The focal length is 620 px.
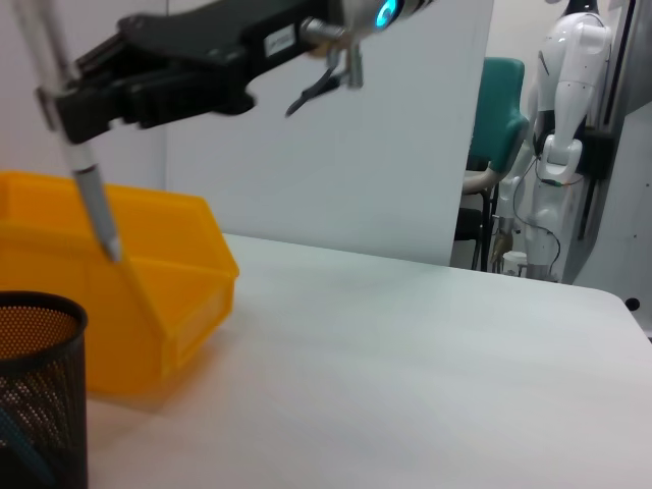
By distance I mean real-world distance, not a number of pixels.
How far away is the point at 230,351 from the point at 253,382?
2.04 inches

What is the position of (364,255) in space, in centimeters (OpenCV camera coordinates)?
(5.8, 1.0, 79.7)

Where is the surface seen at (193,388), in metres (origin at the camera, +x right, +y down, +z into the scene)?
(-0.092, 0.103, 0.453)

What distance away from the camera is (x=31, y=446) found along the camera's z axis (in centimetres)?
29.5

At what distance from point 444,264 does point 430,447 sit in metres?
0.42

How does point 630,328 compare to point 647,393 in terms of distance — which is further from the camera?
point 630,328

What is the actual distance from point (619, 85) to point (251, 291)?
1548mm

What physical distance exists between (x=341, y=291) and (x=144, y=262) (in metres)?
0.22

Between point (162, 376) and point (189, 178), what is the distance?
486 millimetres

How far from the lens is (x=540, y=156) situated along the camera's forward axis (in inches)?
71.31

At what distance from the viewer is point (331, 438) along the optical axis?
0.41 meters

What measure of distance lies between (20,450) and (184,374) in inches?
7.21

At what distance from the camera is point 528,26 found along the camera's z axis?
7.029 feet

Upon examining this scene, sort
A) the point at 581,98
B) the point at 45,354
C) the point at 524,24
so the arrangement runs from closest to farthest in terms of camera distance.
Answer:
the point at 45,354, the point at 581,98, the point at 524,24

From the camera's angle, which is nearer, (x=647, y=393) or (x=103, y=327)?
(x=103, y=327)

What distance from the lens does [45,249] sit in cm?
40.4

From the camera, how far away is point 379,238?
811 millimetres

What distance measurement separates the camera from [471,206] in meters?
2.27

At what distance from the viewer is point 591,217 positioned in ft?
6.28

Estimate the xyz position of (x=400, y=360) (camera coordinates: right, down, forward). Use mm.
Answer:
(69, 95, 524)

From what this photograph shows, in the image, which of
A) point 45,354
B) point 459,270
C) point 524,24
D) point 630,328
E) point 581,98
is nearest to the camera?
point 45,354

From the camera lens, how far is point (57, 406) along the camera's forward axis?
0.30m

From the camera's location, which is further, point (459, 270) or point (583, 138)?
point (583, 138)
